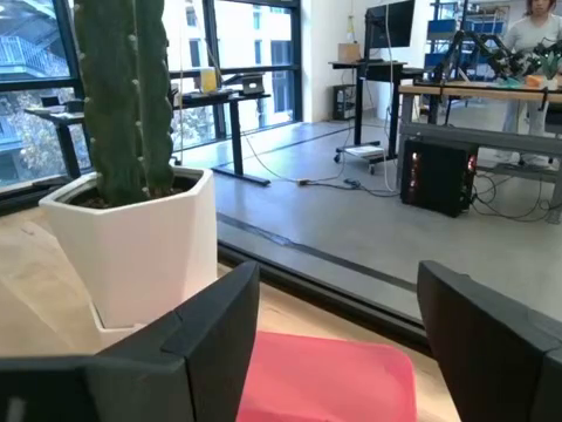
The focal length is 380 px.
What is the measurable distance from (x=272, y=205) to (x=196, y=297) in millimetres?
2751

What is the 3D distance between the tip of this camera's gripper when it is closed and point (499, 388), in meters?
0.049

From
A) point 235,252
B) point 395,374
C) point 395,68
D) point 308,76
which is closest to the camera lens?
point 395,374

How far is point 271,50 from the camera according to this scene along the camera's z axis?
15.087 ft

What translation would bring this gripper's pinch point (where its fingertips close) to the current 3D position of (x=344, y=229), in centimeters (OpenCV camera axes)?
(39.0, 9.6, 229.3)

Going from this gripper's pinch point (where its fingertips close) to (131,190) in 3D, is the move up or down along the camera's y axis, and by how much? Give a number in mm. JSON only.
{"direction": "up", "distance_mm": 36}

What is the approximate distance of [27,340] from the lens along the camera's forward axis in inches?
14.37

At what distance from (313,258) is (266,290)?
167.8 cm

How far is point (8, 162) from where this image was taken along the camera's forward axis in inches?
124.93

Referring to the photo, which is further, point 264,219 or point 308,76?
point 308,76

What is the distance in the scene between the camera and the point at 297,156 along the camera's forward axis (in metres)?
4.042

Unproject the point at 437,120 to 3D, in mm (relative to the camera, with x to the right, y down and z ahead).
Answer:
(1250, -725, 2968)

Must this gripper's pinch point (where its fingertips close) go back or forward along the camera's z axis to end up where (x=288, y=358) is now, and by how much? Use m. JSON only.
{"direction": "forward", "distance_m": 0.217}

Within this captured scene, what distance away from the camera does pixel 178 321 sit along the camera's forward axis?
2.81 inches

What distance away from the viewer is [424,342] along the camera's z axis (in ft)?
1.082

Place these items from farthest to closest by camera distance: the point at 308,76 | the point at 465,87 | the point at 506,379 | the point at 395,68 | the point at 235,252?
the point at 308,76 > the point at 395,68 > the point at 465,87 > the point at 235,252 > the point at 506,379

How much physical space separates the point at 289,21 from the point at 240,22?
2.447 ft

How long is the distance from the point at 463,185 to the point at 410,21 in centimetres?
139.4

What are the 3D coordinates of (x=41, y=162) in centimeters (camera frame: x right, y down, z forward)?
(-201.3, -40.9, 331.2)

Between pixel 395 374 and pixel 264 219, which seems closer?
pixel 395 374

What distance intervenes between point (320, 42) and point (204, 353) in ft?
16.816

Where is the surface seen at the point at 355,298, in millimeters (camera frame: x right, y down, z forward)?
(77, 90, 390)

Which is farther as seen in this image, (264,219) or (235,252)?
(264,219)

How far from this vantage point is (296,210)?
2720mm

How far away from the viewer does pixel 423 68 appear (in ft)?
9.987

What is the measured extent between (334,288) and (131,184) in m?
0.225

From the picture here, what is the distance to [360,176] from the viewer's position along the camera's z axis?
11.075 ft
